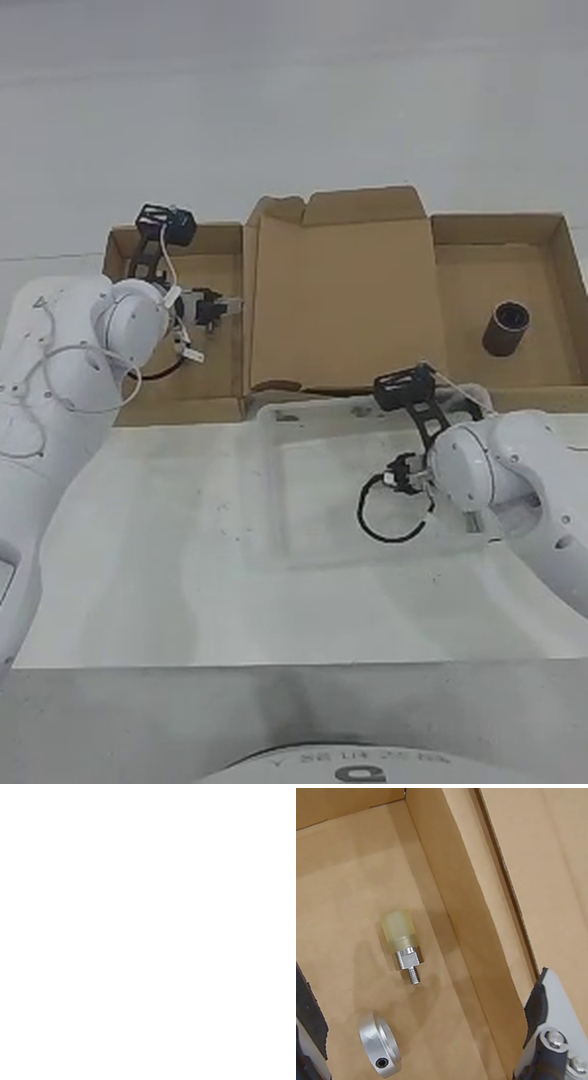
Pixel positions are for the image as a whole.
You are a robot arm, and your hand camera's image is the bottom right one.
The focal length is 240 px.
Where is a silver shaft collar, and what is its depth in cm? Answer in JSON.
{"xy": [379, 1050], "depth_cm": 15.8}
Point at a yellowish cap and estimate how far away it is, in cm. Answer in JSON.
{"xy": [402, 943], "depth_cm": 18.9}
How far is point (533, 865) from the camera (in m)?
0.16
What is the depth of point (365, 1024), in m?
0.17
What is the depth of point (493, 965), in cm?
16.6
